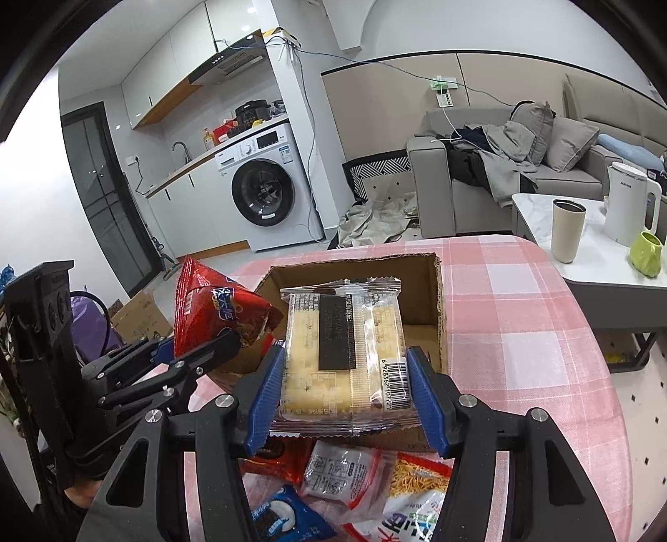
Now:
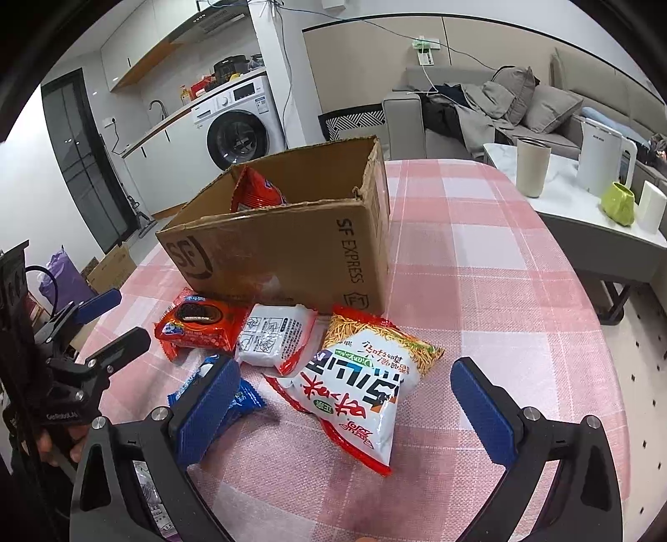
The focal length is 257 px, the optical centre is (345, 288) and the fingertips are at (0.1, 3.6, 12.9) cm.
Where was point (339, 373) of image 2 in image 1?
[413, 532]
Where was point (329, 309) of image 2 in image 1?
[391, 448]
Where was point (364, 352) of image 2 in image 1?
[432, 512]
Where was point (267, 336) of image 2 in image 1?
[336, 479]
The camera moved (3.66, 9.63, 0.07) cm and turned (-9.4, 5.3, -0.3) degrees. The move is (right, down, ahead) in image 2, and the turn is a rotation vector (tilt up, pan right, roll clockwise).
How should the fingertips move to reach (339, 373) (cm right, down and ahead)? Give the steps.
In image 1: (413, 532)
Lens distortion: too large to triangulate
Depth ~ 13.6 cm
Right of the camera ~ -0.3 cm
Down from the camera ~ 4.7 cm
From the fingertips = (right, down, depth) - fingertips = (-0.3, 4.7, 13.6) - (0.1, 3.6, 12.9) = (-0.4, 1.1, 0.7) cm
Would closing now pinch that exact spot? maybe
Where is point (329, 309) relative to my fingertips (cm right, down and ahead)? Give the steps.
In image 1: (391, 448)
Lens distortion: too large to triangulate
Depth ~ 23.0 cm
Right of the camera = (x - centre x) * depth / focal length = (329 - 345) * 23.0 / 257 = -1.4 cm
Down from the camera = (y - centre y) * depth / focal length = (309 - 288) * 23.0 / 257 = 1.9 cm
From the fingertips = (right, down, depth) - fingertips = (-1.4, 1.9, 23.0) - (0.1, 3.6, 12.9) = (-1.5, -1.7, 10.1) cm
Would closing now pinch that exact spot? no
